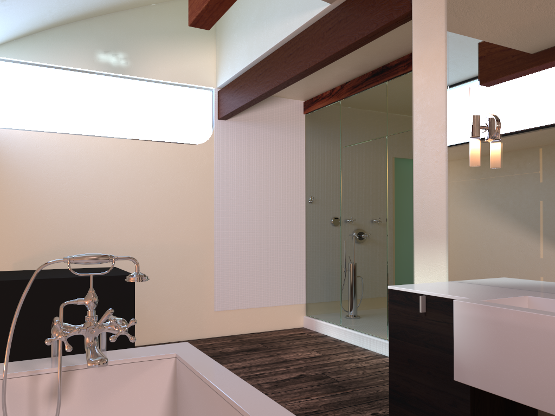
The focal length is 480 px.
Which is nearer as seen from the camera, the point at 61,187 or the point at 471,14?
the point at 471,14

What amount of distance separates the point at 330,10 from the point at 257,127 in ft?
6.58

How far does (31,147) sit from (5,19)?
39.6 inches

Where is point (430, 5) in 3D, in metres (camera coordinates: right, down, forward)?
(0.75, -1.08, 2.34)

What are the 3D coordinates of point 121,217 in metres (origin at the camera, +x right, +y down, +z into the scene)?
(-1.43, -0.09, 4.40)

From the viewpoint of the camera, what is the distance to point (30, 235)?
4.05 metres

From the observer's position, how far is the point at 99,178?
4321 millimetres

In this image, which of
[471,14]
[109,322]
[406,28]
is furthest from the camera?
[406,28]

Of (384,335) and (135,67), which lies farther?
(135,67)

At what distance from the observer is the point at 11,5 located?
342 cm

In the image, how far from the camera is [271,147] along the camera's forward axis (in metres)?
5.15

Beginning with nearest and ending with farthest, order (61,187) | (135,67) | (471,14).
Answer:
(471,14)
(61,187)
(135,67)

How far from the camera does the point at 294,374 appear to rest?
3.61 meters

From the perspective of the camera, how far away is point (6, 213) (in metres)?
3.97

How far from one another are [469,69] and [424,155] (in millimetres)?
431

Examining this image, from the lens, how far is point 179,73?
4718mm

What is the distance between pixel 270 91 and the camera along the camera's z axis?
3902mm

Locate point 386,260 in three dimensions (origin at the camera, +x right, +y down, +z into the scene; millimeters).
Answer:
(939, 289, 4131)

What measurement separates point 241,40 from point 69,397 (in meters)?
3.63

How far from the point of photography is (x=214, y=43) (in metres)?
4.91

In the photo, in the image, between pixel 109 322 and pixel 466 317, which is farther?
pixel 466 317

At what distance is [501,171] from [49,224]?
11.8 ft

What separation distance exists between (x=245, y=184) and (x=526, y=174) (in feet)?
11.2
